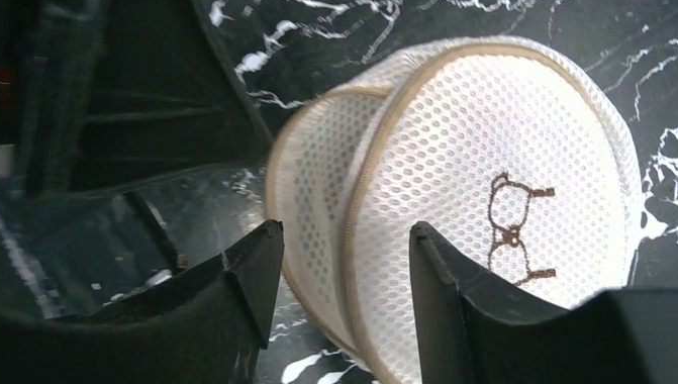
Q: depth from camera for the spot at 16,247
(Unit: inches)
A: 9.9 in.
Q: Need depth of the spot at 111,344 from the camera. (Unit: inches)
A: 1.9 in.
Q: What's the z-distance of the spot at 386,360 from the camera? (Unit: inches)
A: 6.5 in.
Q: So is the spot at 350,245 further from the camera than 10 in, would you say? Return a boolean.
A: False
Q: Please estimate how far the spot at 350,245 lies from the spot at 280,89. (Unit: inches)
A: 4.8 in.
Q: How far is the spot at 26,219 away from the spot at 212,113? (Unit: inches)
A: 6.8 in.
Q: Less than 3 in between the lens and the spot at 212,113? Return a boolean.
A: False
